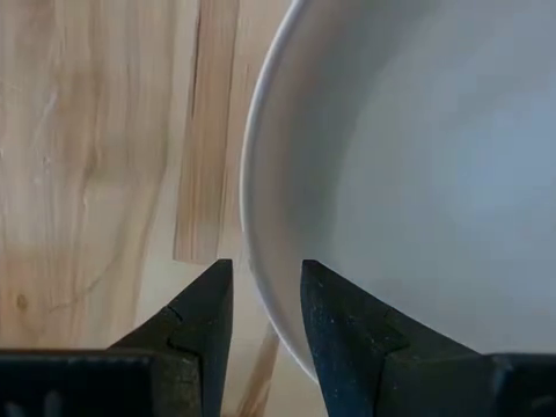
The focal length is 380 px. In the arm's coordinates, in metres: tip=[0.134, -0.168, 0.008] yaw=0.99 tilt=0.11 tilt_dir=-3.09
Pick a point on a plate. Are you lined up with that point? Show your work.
Plate: pixel (421, 174)
Spot straight below the gripper: (271, 254)
Error right in the image ≈ 0.049 m
Error up in the image ≈ 0.026 m
Image right, in the arm's axes = (cos(yaw), sin(yaw)) = (cos(0.99), sin(0.99)) = (0.549, 0.836)
Image up, in the arm's axes = (-sin(yaw), cos(yaw)) = (-0.836, 0.549)
Move = error right * image right + error up * image up = 0.049 * (0.549, 0.836) + 0.026 * (-0.836, 0.549) = (0.005, 0.055) m
New position = tip + move = (0.134, -0.168) + (0.005, 0.055) = (0.139, -0.113) m
Distance to move = sqrt(0.005^2 + 0.055^2) = 0.055 m
Lined up (within 0.02 m)? 0.055 >= 0.02, so no
